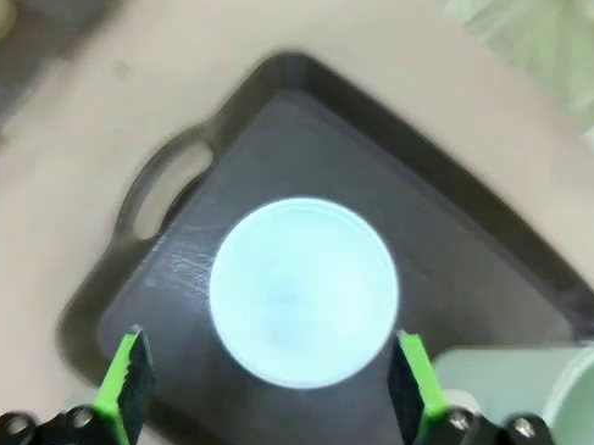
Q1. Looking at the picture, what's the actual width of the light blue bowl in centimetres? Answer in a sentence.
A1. Measured across, the light blue bowl comes to 11.6 cm.

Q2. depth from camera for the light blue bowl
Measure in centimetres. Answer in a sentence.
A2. The light blue bowl is at a depth of 26.6 cm.

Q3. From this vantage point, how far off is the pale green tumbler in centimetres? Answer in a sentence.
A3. In camera coordinates, the pale green tumbler has a depth of 19.6 cm.

